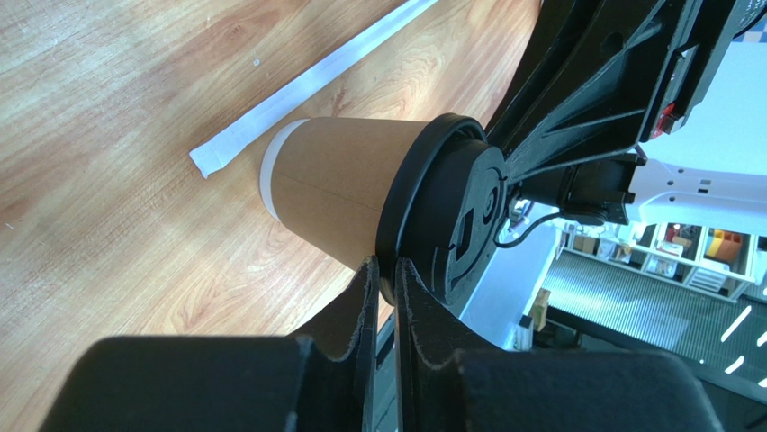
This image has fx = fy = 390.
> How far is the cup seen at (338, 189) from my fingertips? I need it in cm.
3.8 cm
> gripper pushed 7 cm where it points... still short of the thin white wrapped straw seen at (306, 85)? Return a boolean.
true
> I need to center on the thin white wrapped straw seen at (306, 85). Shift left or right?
left
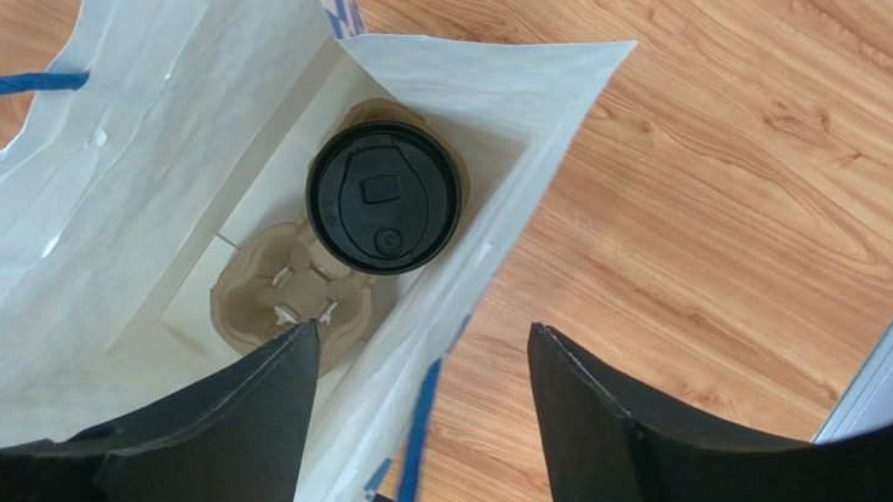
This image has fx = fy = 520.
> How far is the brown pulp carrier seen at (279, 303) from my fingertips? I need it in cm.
26.7 cm
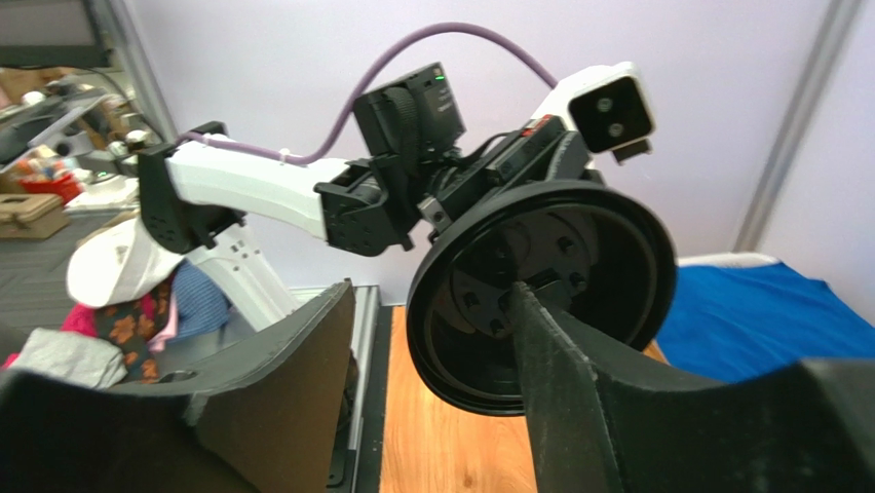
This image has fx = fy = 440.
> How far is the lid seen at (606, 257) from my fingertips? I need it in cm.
6.2 cm
